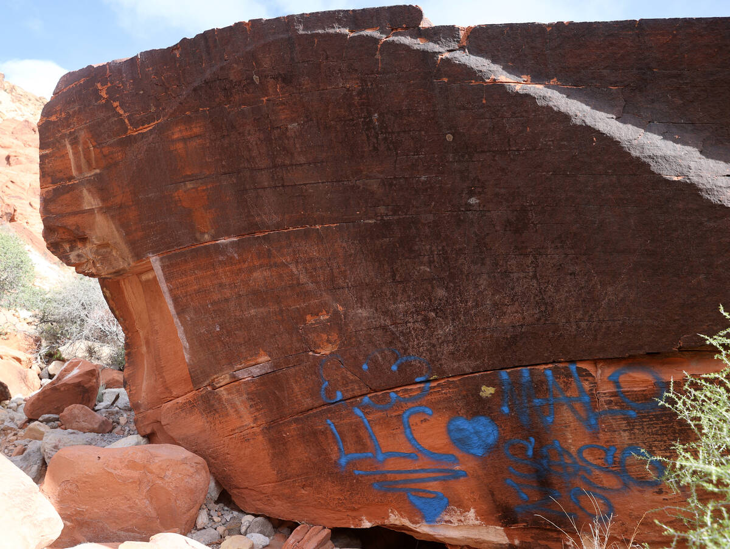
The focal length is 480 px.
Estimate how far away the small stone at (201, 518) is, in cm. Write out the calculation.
Endpoints: (205, 508), (197, 530)
Real size ~ 15.5 cm
Size in pixels = sqrt((205 - 197)**2 + (530 - 508)**2) = 23 px
Distance from the camera = focal length * real size / size in pixels = 480 * 15.5 / 23 = 323.5 cm
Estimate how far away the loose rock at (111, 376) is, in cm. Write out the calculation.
Endpoints: (100, 378), (123, 378)
Real size ~ 26.4 cm
Size in pixels = 123 - 100 = 23 px
Distance from the camera = focal length * real size / size in pixels = 480 * 26.4 / 23 = 551.0 cm
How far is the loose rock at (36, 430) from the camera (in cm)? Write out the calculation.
Endpoints: (24, 429), (49, 429)
Real size ~ 21.0 cm
Size in pixels = 49 - 24 = 25 px
Distance from the camera = focal length * real size / size in pixels = 480 * 21.0 / 25 = 403.2 cm
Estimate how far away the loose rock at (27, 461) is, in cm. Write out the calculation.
Endpoints: (10, 457), (38, 483)
Real size ~ 28.7 cm
Size in pixels = sqrt((38 - 10)**2 + (483 - 457)**2) = 38 px
Distance from the camera = focal length * real size / size in pixels = 480 * 28.7 / 38 = 362.5 cm
